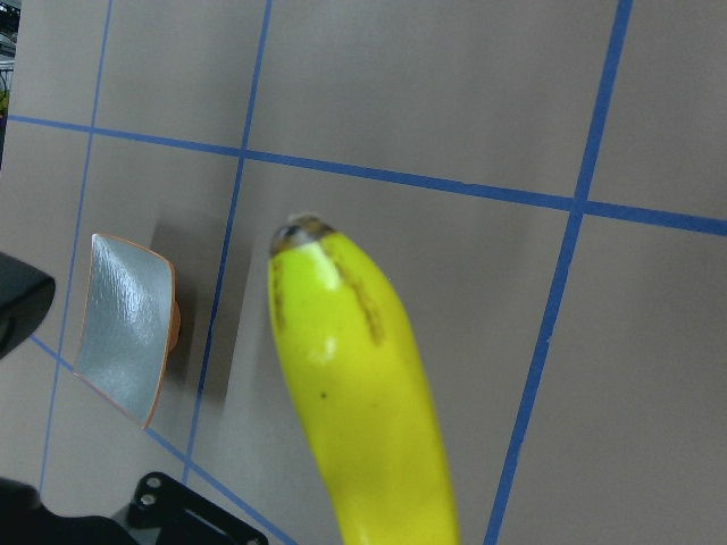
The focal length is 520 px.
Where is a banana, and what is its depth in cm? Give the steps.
Position in the image: (357, 383)
Endpoints: (294, 405), (421, 367)
Apparent size = sqrt((421 - 294)**2 + (405 - 367)**2) = 133 px
Actual size ~ 3.7 cm
Depth = focal length * actual size / apparent size = 520 * 3.7 / 133 = 14.5 cm
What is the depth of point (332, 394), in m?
0.133
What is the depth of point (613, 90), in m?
0.381
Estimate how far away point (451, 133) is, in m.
0.462
